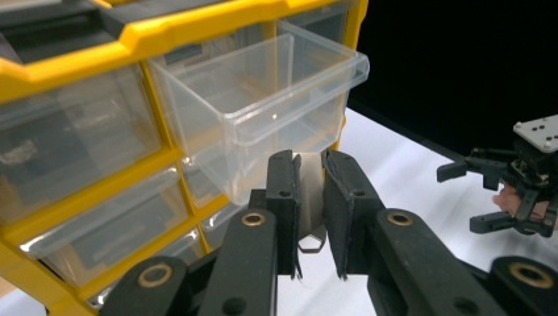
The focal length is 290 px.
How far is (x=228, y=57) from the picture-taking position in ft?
0.68

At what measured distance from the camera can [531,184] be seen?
1.079 ft

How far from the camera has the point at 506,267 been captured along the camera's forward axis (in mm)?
57

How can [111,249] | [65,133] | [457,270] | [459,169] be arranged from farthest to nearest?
[459,169] > [111,249] > [65,133] > [457,270]

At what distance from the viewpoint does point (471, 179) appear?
50.8 cm

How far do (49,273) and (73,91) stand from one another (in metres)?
0.15

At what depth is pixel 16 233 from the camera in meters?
0.18

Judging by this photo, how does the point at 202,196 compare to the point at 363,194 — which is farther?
the point at 202,196

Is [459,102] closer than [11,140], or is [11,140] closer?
[11,140]

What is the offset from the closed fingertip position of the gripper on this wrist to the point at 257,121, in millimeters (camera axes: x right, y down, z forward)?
(-21, -27, 40)

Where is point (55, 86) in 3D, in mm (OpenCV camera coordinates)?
(-124, -40, 157)

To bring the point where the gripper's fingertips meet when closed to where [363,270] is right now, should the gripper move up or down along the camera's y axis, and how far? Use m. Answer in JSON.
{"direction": "down", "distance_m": 0.025}

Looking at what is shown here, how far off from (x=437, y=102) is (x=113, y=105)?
4.320ft

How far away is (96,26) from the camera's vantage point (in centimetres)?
20.2

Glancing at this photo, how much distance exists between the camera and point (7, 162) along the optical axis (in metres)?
0.17

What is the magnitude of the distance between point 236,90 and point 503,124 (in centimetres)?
121.2

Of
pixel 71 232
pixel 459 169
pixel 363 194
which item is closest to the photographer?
pixel 363 194

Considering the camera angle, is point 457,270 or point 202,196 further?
point 202,196

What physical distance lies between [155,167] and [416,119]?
134.8 centimetres

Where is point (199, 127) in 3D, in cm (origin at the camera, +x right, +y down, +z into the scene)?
(-5.0, -1.9, 17.7)

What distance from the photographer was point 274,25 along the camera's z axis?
24.9 centimetres

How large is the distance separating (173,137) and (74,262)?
131 mm

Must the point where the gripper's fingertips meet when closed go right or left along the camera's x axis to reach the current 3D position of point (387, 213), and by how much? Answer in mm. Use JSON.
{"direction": "right", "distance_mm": 18}

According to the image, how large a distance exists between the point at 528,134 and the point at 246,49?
0.33m

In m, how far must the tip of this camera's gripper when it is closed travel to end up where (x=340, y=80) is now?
0.10

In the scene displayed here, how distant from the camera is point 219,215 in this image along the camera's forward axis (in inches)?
12.96

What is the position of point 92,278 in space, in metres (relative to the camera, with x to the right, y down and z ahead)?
(-0.167, 0.108, 0.254)
